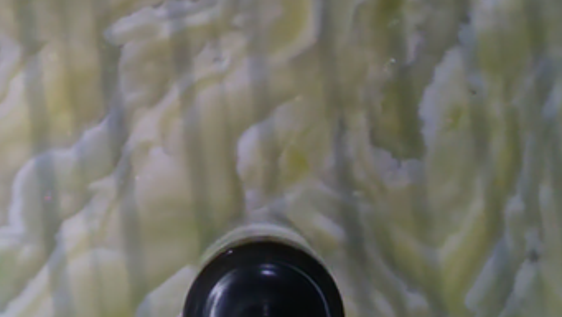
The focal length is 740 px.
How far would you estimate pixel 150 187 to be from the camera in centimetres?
40.2

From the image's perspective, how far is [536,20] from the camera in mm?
420

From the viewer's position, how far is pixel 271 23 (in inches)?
16.05

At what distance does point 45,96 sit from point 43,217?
0.06 metres

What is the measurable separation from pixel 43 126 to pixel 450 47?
22.7 cm

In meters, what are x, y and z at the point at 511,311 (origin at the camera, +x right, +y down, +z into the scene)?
(0.128, 0.084, 0.419)

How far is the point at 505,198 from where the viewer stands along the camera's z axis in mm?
419

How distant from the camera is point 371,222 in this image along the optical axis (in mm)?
412

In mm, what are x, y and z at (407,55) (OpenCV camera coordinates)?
(71, -58, 414)

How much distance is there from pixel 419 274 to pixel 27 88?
9.28 inches

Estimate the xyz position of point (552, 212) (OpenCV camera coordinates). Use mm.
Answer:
(153, 30, 421)

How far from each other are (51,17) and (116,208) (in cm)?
10.8

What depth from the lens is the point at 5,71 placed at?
1.296 ft

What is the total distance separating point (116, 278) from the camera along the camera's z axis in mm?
400

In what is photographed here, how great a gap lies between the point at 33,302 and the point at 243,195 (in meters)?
0.12

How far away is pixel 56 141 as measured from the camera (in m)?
0.40

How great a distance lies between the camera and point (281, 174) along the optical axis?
1.339ft

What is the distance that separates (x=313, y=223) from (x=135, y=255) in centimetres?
9.8
